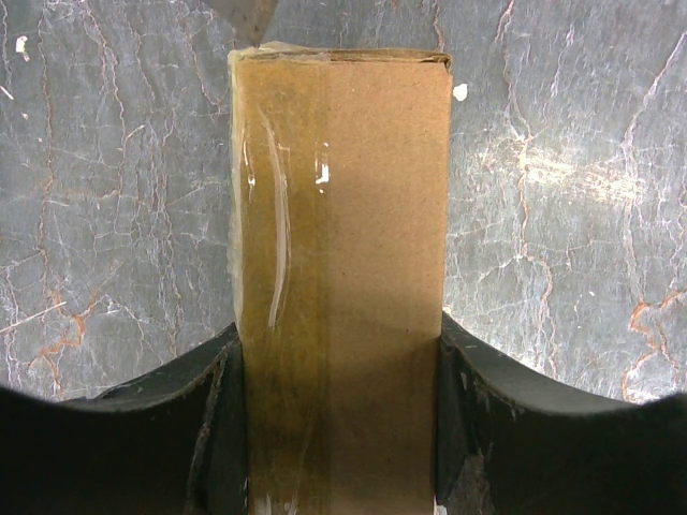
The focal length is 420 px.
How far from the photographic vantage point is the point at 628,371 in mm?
197

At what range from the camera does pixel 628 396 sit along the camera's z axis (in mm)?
199

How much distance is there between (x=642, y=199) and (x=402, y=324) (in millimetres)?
151

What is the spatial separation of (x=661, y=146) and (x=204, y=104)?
20.5cm

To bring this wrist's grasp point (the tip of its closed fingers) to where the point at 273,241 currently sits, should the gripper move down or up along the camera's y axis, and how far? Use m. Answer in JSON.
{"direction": "up", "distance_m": 0.023}

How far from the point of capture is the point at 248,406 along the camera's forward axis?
0.355 ft

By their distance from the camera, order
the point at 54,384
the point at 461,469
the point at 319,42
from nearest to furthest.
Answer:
the point at 461,469 < the point at 319,42 < the point at 54,384

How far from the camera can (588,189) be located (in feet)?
0.615

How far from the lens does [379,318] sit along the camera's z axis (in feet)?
0.339

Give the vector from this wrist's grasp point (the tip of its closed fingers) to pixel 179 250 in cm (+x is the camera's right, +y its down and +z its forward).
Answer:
(-8.0, -2.3, 5.3)

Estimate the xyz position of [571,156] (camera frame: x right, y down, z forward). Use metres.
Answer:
(0.099, -0.046, 0.186)

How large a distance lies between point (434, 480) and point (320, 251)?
0.221 feet

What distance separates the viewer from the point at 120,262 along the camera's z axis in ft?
0.670

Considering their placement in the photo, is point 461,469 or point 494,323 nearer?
point 461,469

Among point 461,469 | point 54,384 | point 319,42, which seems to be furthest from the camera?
point 54,384

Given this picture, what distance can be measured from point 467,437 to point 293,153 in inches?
2.88

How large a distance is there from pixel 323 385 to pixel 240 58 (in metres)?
0.081

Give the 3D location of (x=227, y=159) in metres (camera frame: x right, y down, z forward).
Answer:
(-0.057, -0.046, 0.195)

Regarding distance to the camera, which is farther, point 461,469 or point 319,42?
point 319,42

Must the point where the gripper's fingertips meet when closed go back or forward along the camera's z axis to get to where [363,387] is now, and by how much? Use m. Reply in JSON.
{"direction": "back", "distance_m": 0.044}

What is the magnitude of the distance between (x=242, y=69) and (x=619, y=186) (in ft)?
0.562

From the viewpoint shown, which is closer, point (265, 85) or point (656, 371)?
point (265, 85)

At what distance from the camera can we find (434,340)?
0.344 ft

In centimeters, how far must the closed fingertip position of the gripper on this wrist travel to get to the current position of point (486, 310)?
8.2

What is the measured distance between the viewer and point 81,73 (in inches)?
7.62

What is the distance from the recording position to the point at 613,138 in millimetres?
184

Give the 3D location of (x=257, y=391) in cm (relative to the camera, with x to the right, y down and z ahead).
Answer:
(-2.3, 3.3, 10.6)
